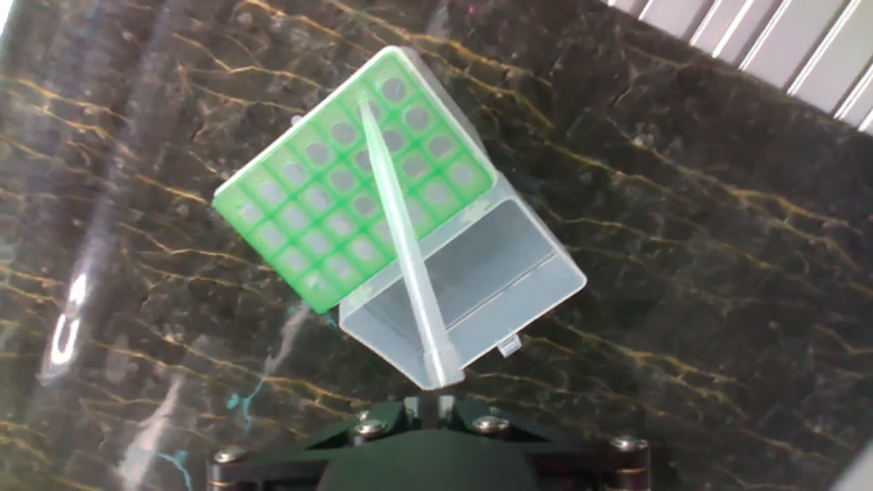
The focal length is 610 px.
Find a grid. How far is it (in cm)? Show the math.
Position in the image: (298, 202)
Opposite edges: (268, 261), (447, 109)
Apparent size = √((447 - 268)² + (261 - 109)²) = 235 px
Actual size ≈ 12.3 cm
Distance from the camera = focal length · actual size / apparent size = 610 · 12.3 / 235 = 31.9 cm
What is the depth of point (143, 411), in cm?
51.7
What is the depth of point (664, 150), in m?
0.437
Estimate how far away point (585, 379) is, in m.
0.499
